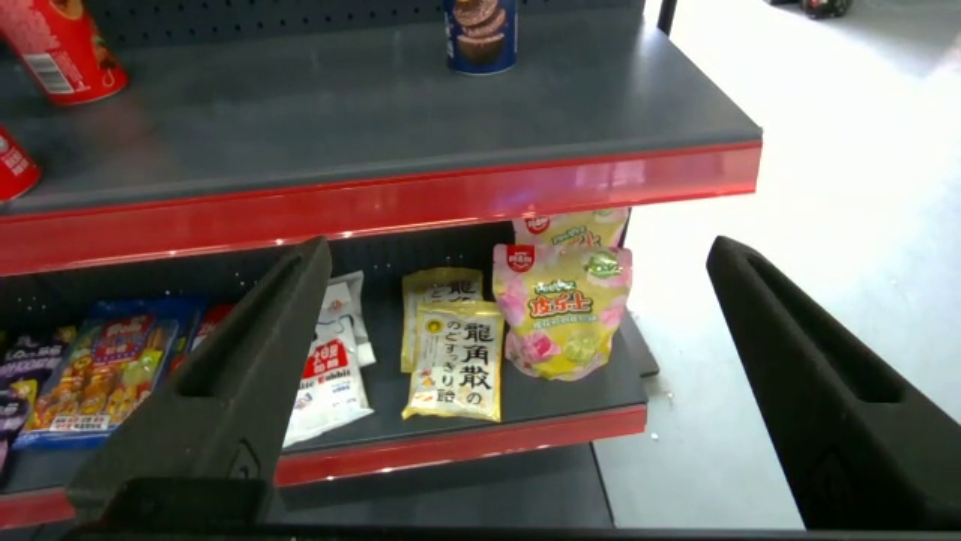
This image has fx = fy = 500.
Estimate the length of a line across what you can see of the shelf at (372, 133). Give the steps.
Real span ≈ 53.0 cm
Endpoints: (43, 165), (729, 99)
Span in the image = √((729 − 43)² + (165 − 99)²) = 689 px
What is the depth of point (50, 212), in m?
0.32
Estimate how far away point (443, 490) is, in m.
0.98
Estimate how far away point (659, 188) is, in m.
0.36
